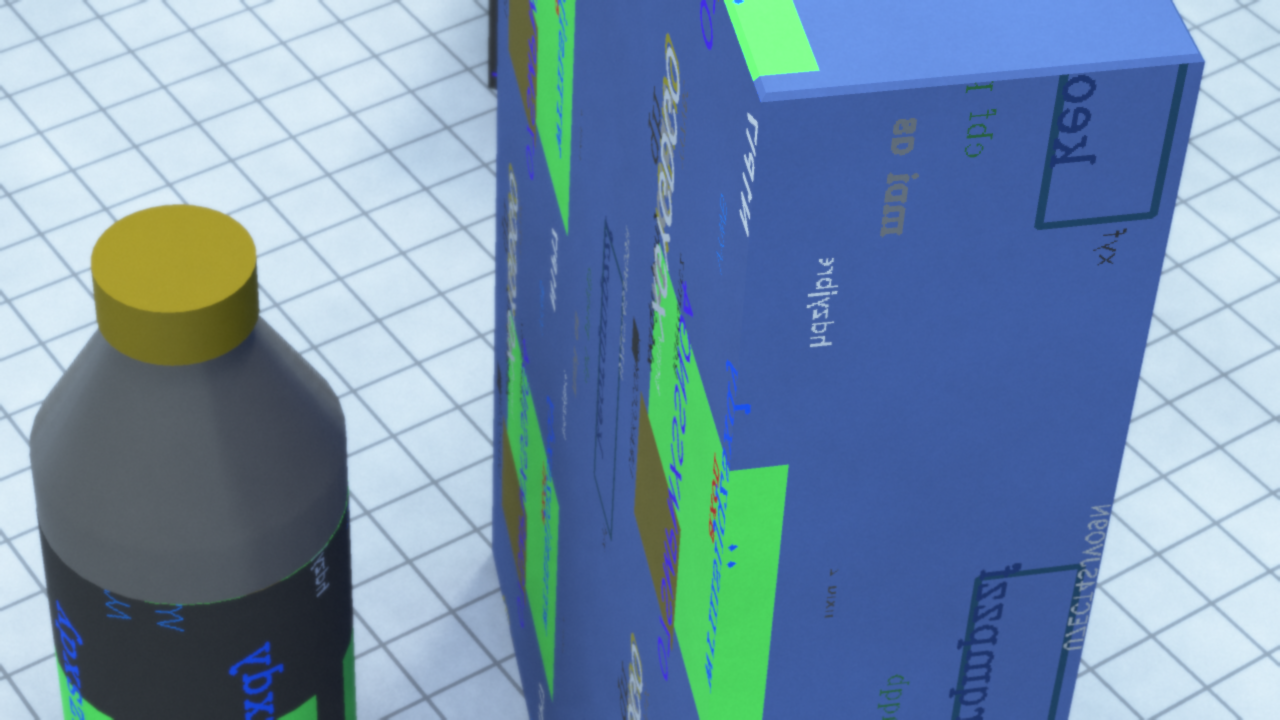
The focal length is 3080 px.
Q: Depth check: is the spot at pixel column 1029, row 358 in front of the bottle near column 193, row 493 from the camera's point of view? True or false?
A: True.
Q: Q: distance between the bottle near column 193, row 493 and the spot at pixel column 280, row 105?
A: 28.1 cm.
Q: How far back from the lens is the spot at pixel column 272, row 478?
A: 57.2 cm.
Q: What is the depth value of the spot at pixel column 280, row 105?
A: 83.1 cm.
